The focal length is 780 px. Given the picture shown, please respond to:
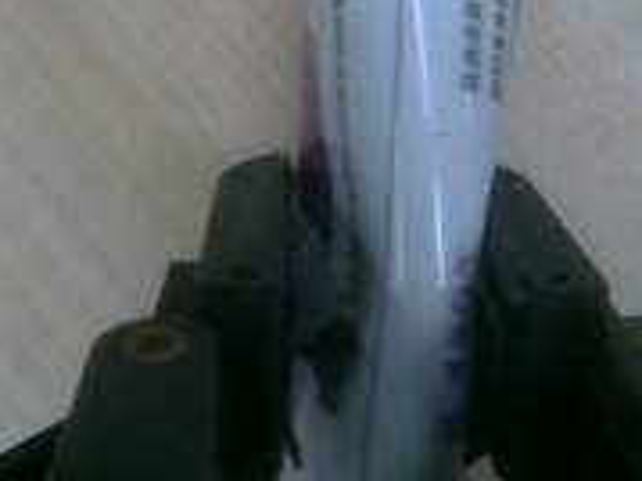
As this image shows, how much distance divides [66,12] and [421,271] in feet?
0.240

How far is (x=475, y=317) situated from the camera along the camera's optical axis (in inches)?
3.13

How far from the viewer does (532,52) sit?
11.5cm

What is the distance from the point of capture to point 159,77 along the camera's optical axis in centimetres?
11.7

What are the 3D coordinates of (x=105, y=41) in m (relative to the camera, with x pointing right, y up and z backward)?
(-0.033, 0.031, -0.116)

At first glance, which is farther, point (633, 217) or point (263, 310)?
point (633, 217)

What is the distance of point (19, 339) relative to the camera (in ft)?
0.405

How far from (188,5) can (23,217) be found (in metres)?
0.042

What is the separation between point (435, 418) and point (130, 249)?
6.0 centimetres

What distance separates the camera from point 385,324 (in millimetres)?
79

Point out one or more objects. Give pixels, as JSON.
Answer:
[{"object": "tube", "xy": [414, 95]}]

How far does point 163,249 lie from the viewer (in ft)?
0.395

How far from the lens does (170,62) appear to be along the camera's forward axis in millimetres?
117

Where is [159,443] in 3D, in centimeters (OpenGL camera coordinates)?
(-1.2, -1.5, -5.8)

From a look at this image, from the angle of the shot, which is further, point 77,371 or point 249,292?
point 77,371

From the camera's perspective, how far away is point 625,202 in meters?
0.117
